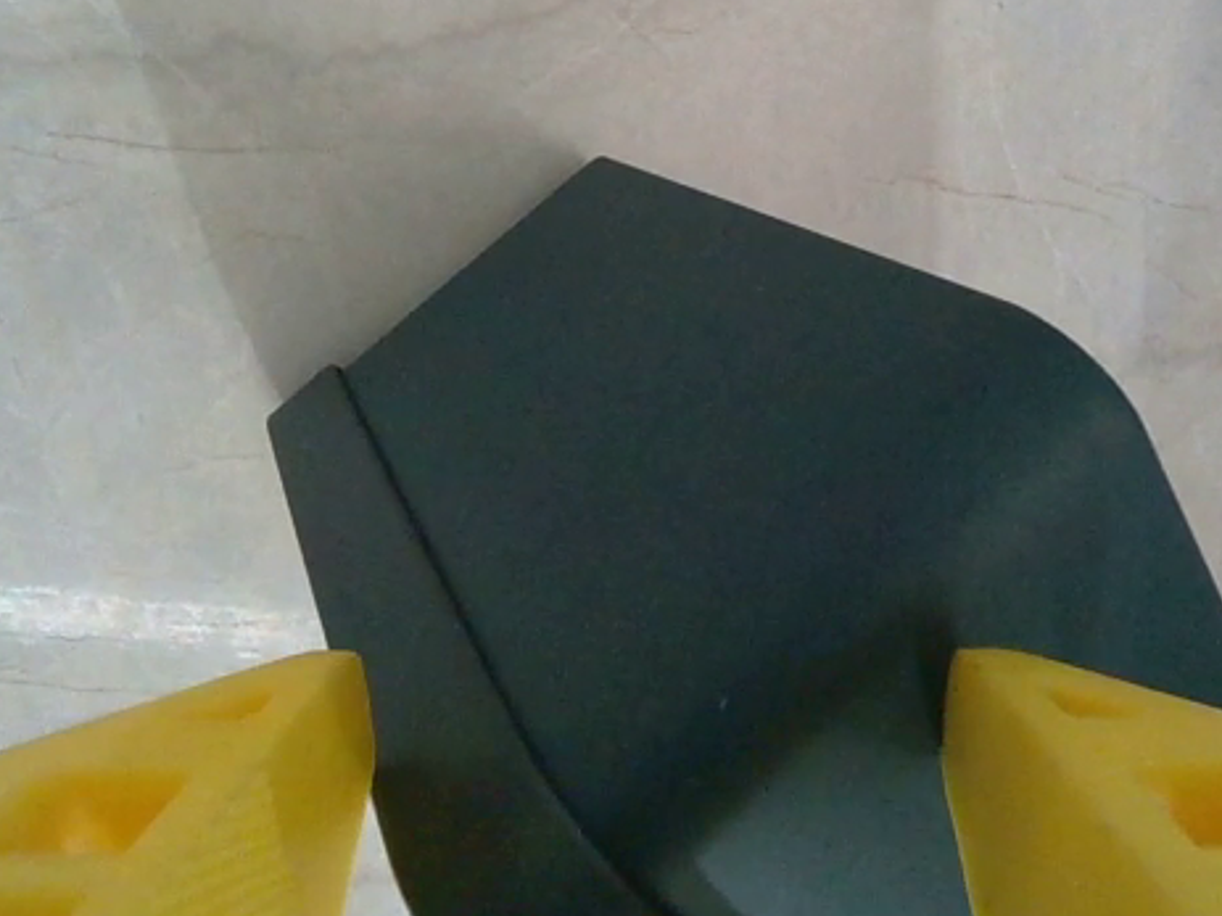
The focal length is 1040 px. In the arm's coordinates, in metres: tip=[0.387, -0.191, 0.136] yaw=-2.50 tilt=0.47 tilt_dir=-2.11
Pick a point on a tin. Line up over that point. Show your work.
Tin: at (742, 471)
Spot straight below the gripper: (656, 707)
Offset right in the picture ~ 0.013 m
Offset up in the picture ~ 0.017 m
Picture right, in the arm's axes = (cos(yaw), sin(yaw)) = (cos(-2.50), sin(-2.50)) = (-0.801, -0.598)
Picture up, in the arm's axes = (-sin(yaw), cos(yaw)) = (0.598, -0.801)
Move = offset right * picture right + offset up * picture up = 0.013 * (-0.801, -0.598) + 0.017 * (0.598, -0.801) = (0.000, -0.021) m
Goal = tip + move = (0.387, -0.191) + (0.000, -0.021) = (0.387, -0.212) m
Distance to move = sqrt(0.000**2 + (-0.021)**2) = 0.021 m
Lined up before the move (within 0.02 m)? 0.021 >= 0.02, so no
